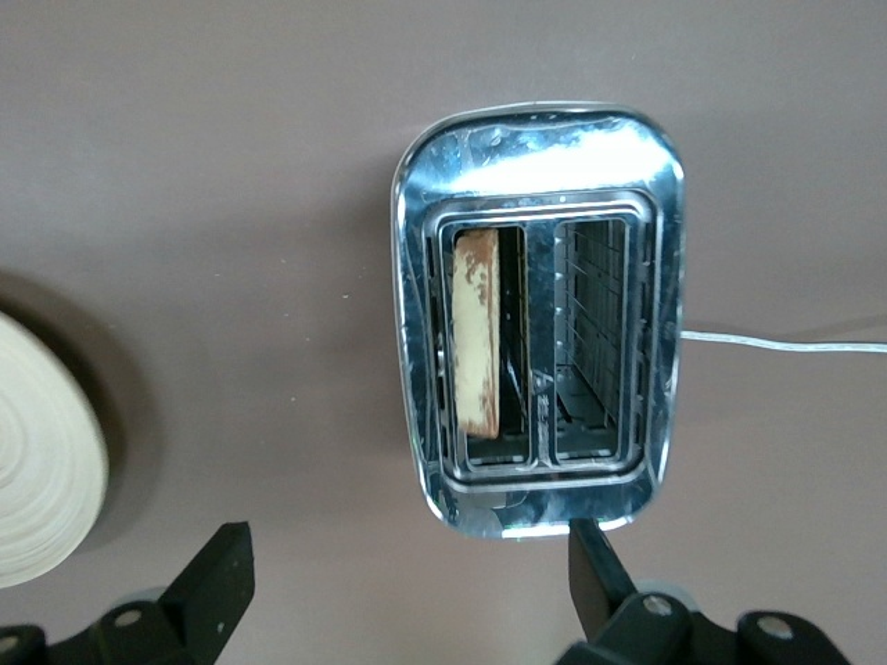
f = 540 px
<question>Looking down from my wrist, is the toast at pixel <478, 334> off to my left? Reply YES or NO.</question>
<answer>NO.</answer>
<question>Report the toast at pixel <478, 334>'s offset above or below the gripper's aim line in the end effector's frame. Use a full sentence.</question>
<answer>Measured in the wrist cam image, the toast at pixel <478, 334>'s vertical distance from the end effector's aim line is 1.8 inches up.</answer>
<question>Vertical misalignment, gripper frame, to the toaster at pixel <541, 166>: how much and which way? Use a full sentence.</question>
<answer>In the wrist camera image, the vertical offset of the toaster at pixel <541, 166> from the gripper's pointing line is 5.1 inches up.</answer>
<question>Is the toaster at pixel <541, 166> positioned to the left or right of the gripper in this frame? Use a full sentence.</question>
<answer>Relative to the end effector, the toaster at pixel <541, 166> falls on the right.</answer>
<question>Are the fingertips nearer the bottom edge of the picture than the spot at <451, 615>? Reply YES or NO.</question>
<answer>NO.</answer>
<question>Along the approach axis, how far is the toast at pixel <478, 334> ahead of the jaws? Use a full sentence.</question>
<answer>In the pointing direction, the distance still to close between the jaws and the toast at pixel <478, 334> is 4.8 inches.</answer>
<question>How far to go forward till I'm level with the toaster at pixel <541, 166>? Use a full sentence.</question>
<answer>Measured along the approach axis, the fingertips are short of the toaster at pixel <541, 166> by 4.3 inches.</answer>
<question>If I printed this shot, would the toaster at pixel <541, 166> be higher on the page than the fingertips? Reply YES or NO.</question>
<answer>YES.</answer>
